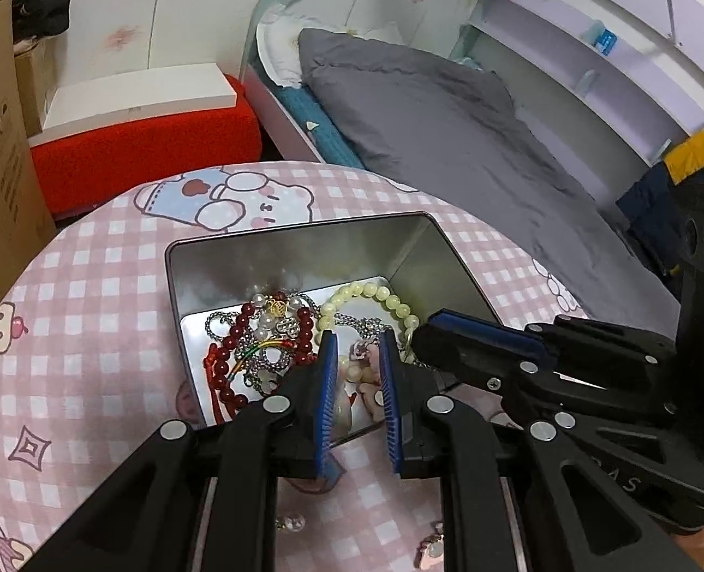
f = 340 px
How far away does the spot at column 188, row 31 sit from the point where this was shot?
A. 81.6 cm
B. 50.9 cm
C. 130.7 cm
A
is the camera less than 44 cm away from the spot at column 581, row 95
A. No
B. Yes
A
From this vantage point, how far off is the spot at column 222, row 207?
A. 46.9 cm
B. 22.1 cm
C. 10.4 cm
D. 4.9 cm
B
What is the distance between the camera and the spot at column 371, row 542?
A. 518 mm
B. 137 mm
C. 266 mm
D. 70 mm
B
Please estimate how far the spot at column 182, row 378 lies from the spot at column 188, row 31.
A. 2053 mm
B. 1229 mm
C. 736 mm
B
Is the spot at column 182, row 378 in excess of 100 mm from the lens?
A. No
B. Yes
B
